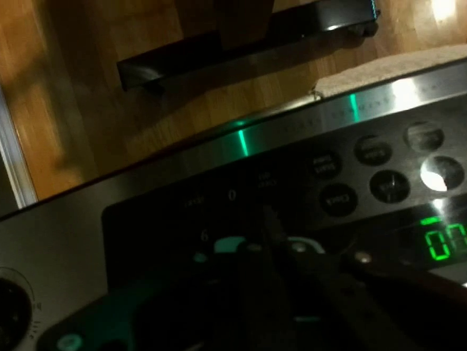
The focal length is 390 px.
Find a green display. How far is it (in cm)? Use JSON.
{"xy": [451, 240], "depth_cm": 17.8}
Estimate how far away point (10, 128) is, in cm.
112.6
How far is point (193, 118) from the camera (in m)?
1.068
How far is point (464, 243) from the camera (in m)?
0.176
